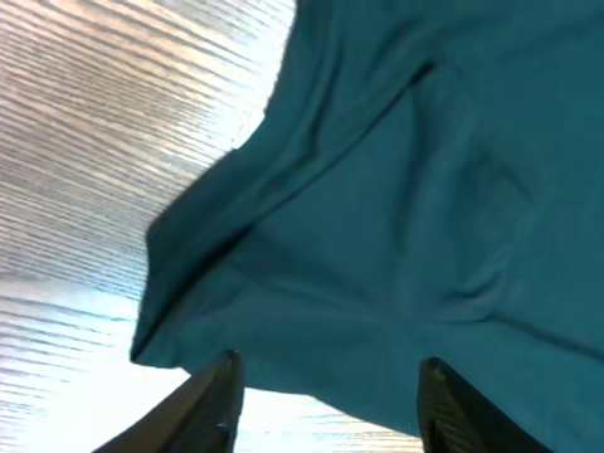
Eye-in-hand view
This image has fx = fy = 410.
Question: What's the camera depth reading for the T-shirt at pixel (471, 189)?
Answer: about 26.8 cm

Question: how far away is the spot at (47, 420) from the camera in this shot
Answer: about 26.0 cm

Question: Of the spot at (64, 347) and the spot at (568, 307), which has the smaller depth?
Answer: the spot at (64, 347)

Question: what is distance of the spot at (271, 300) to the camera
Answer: about 25.7 cm

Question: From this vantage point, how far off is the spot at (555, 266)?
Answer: about 29.3 cm

